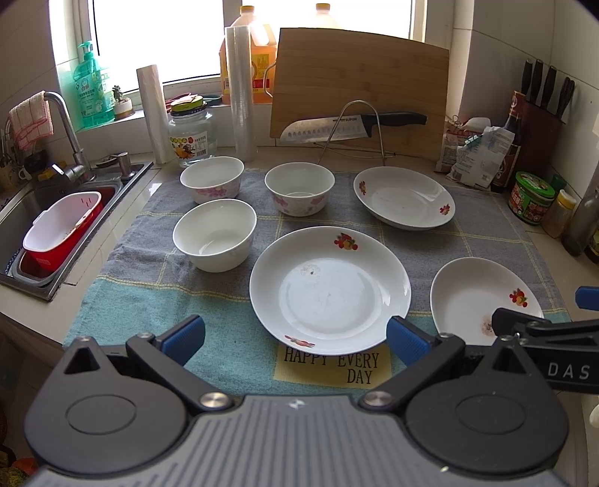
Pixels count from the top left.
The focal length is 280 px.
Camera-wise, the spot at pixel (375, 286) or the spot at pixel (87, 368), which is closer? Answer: spot at pixel (87, 368)
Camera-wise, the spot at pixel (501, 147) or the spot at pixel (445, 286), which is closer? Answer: spot at pixel (445, 286)
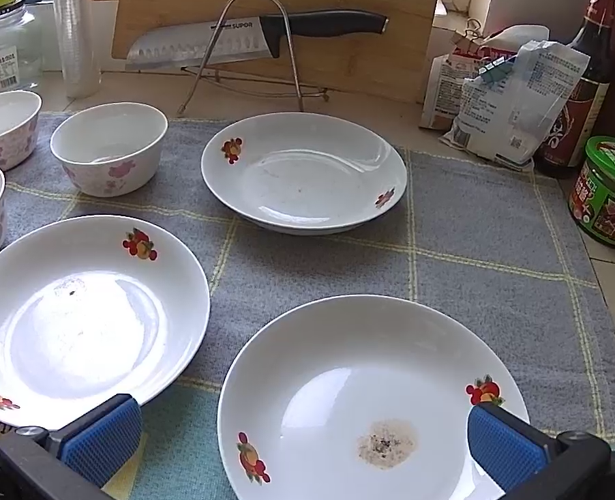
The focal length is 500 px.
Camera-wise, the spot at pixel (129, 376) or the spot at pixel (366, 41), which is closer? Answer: spot at pixel (129, 376)
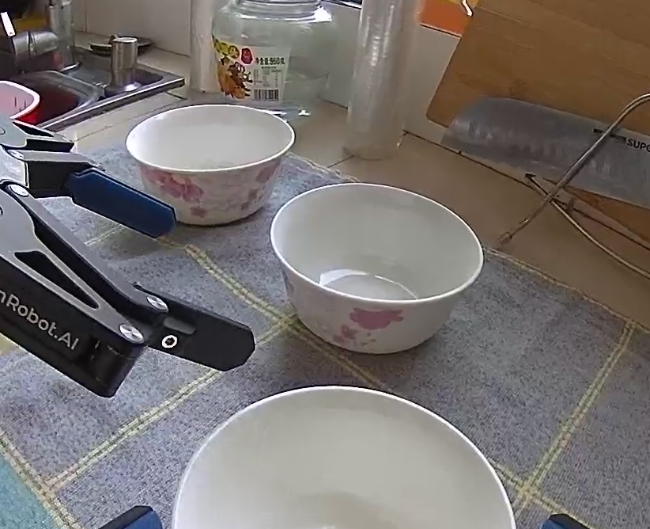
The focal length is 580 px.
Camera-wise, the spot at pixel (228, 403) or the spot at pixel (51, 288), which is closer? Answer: spot at pixel (51, 288)
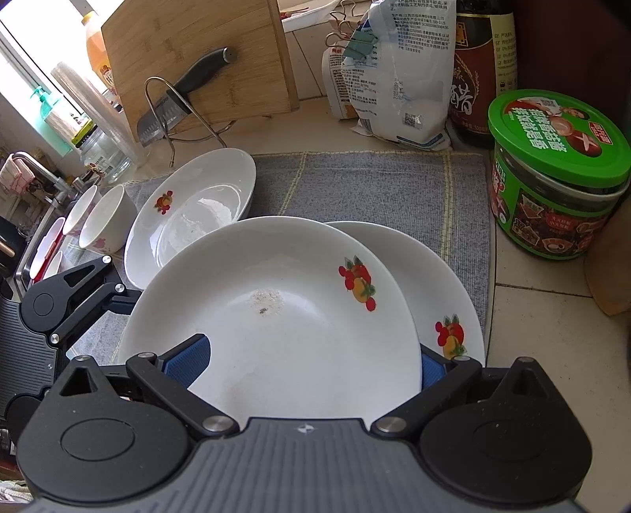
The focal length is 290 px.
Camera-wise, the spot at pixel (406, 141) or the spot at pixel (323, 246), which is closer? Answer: spot at pixel (323, 246)
